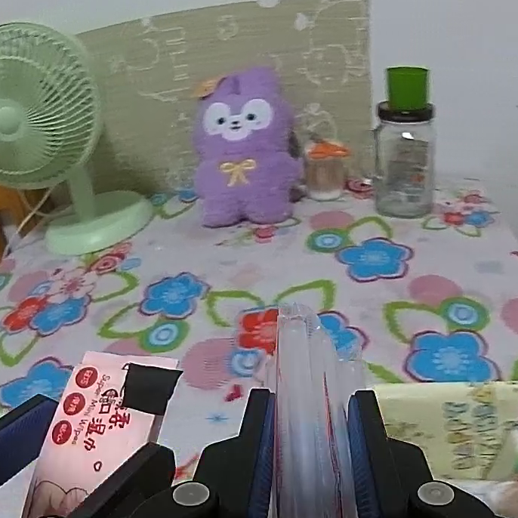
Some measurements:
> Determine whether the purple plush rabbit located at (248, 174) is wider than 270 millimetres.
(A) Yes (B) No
(B)
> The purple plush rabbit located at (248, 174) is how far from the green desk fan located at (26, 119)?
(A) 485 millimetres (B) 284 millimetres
(B)
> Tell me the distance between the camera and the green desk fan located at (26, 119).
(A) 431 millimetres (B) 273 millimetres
(A)
